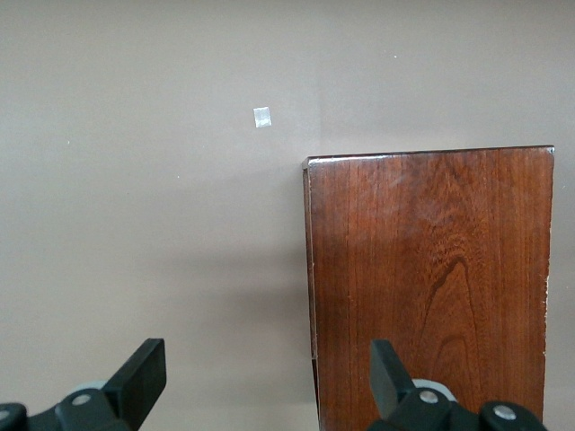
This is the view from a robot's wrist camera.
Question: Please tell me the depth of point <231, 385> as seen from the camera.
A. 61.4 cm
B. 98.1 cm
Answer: A.

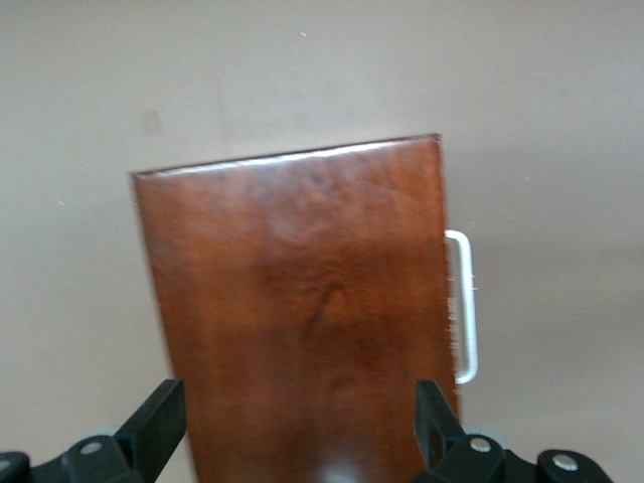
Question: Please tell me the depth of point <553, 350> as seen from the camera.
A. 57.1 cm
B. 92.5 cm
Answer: A.

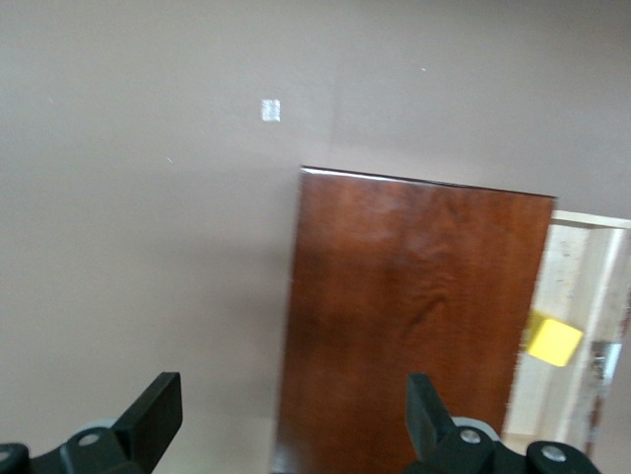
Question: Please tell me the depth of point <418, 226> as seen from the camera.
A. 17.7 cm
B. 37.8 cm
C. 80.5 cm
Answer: B.

